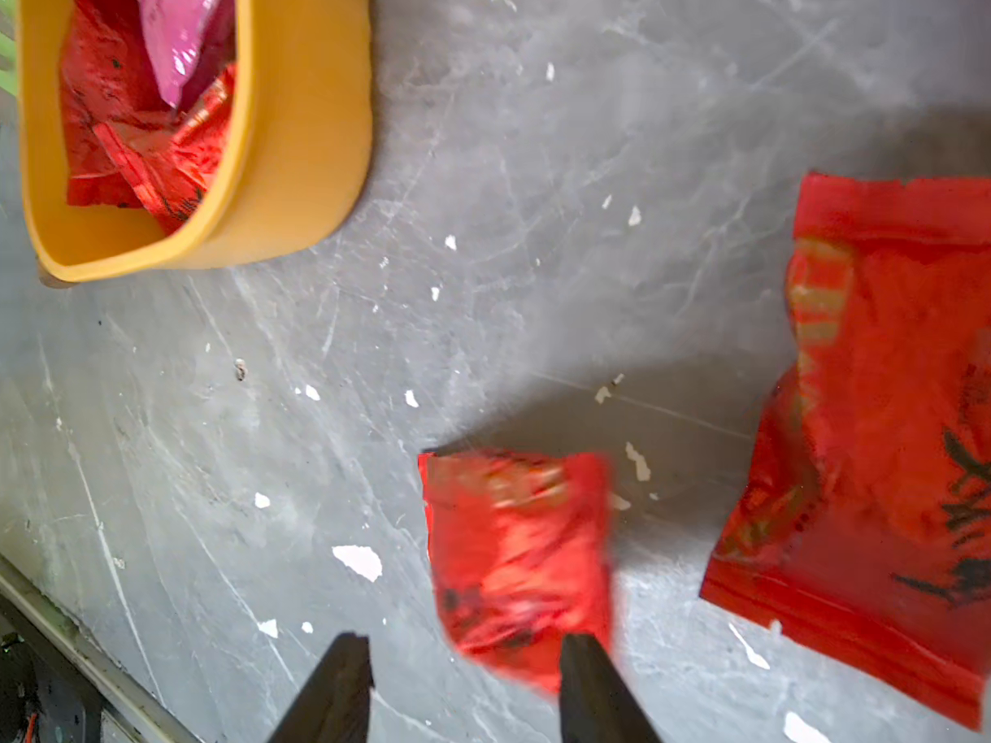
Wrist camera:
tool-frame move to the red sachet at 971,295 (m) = right: 0.09, up: 0.05, forward: 0.03
